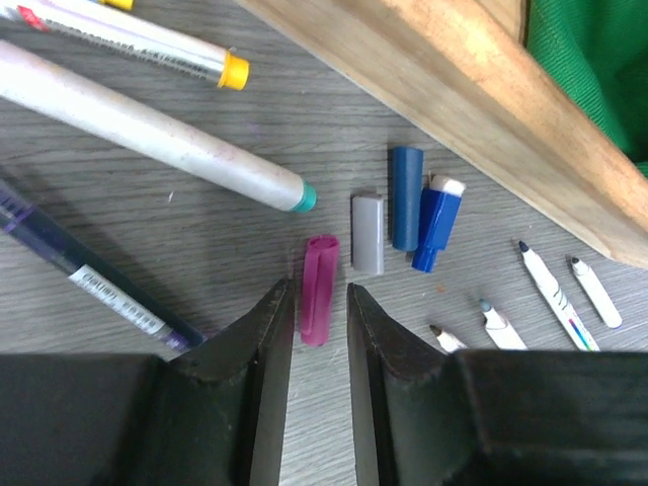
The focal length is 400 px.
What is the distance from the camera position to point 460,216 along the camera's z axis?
18.4 cm

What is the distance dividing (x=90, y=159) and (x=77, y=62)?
0.026 meters

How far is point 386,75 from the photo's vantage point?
12.4 cm

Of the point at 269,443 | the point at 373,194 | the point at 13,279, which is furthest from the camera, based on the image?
the point at 373,194

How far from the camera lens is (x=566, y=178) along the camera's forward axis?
0.473 ft

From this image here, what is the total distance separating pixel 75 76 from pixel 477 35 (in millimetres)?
102

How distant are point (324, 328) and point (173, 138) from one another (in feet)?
0.299

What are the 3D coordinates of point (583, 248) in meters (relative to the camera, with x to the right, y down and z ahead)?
(0.158, 0.002, 0.239)

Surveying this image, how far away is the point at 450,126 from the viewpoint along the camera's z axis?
0.470 ft

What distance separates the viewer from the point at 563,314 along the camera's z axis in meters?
0.232

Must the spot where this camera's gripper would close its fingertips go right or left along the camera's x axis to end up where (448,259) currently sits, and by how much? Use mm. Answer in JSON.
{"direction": "right", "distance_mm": 61}

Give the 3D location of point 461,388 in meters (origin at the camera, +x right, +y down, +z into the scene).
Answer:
(0.013, 0.013, 0.037)

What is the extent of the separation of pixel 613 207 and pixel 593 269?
12.0 centimetres

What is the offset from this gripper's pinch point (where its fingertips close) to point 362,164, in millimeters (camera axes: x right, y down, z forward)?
(17, -48, 4)

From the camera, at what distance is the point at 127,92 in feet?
0.367

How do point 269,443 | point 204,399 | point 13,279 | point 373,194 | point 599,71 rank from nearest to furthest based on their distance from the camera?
point 204,399 → point 269,443 → point 13,279 → point 373,194 → point 599,71

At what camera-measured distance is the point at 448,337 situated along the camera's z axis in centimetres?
19.3

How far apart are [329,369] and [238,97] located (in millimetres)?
115

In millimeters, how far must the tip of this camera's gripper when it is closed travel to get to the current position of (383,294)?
39

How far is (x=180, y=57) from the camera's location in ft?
0.352

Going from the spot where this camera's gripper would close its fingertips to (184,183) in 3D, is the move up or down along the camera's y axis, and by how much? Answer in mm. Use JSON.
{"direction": "up", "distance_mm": 36}

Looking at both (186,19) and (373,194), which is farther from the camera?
(373,194)

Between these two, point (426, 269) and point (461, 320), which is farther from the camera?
point (461, 320)

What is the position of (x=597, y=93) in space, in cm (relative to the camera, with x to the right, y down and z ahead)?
(11.7, -6.5, 16.8)

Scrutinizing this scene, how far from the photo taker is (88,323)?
0.404ft

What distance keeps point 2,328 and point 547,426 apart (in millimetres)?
138

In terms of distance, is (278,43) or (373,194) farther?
(373,194)
